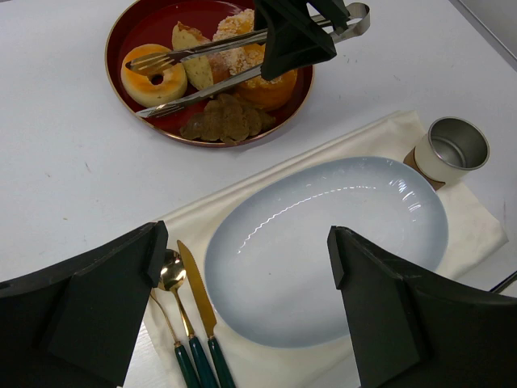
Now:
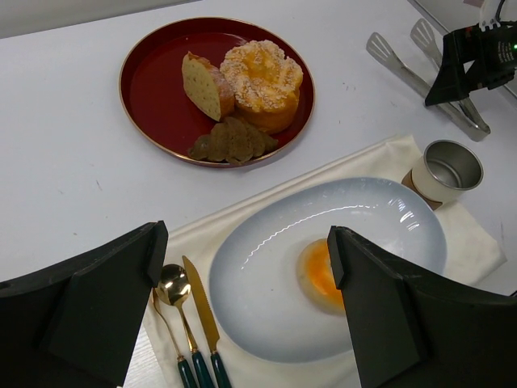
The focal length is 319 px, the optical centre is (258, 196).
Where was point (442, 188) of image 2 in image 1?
[445, 168]
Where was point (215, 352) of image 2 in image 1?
[212, 337]
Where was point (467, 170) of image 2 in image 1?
[472, 148]
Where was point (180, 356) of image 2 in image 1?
[177, 342]
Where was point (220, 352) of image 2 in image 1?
[217, 337]
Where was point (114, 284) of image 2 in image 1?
on the gripper
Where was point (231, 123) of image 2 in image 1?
[225, 100]
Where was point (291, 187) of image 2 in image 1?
[289, 167]
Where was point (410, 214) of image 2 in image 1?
[412, 194]
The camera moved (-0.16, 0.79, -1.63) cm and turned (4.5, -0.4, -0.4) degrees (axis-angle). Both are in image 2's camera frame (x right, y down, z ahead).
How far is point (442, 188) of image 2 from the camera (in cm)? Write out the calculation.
Match in image 1: (445, 168)
Lens distortion: small
With the camera's turn undone = (445, 168) rotated by (-4.5, 0.4, 0.4) degrees = (447, 194)
Disparity in y = 194 - 188 = 6 px, too small to triangulate
Estimated depth ≈ 40.3 cm
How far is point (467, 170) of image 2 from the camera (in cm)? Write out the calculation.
Match in image 1: (472, 148)
Lens distortion: small
With the camera's turn undone = (472, 148) rotated by (-4.5, 0.4, 0.4) degrees = (474, 175)
Disparity in x = 474 - 467 = 7 px, too small to triangulate
Estimated depth ≈ 42.5 cm
